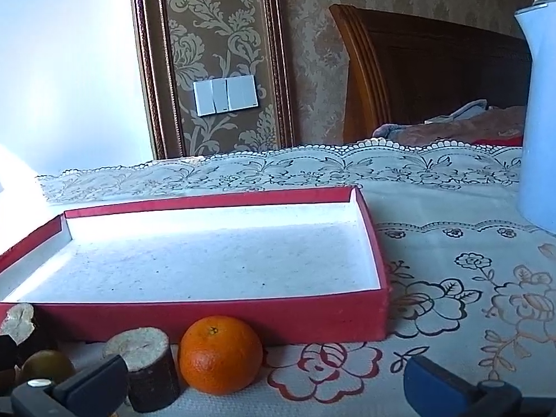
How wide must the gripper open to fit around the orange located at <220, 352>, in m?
0.042 meters
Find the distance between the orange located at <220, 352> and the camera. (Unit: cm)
19.6 centimeters
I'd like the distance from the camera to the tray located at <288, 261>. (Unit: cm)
32.8 centimeters
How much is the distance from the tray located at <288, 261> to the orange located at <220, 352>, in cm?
14.4 centimeters
